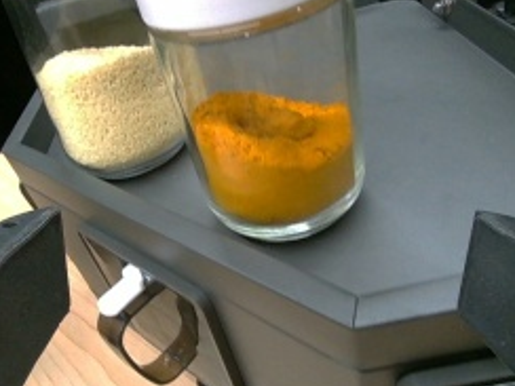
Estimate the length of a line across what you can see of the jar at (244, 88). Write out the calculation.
Physical span: about 5.5 cm
Endpoints: (173, 94), (354, 81)
Span in pixels = sqrt((354 - 173)^2 + (94 - 81)^2) = 181 px
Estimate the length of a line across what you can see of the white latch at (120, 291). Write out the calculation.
Physical span: about 2.3 cm
Endpoints: (100, 313), (140, 272)
Span in pixels = sqrt((140 - 100)^2 + (313 - 272)^2) = 57 px
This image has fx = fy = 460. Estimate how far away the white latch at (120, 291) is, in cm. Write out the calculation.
Depth = focal length * physical span / span in pixels = 460 * 2.3 / 57 = 18.6 cm
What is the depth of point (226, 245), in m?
0.142
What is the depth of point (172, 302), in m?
0.188
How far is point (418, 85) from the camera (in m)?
0.227
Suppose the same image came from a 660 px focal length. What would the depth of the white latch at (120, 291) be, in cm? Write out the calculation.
Depth = focal length * physical span / span in pixels = 660 * 2.3 / 57 = 26.6 cm
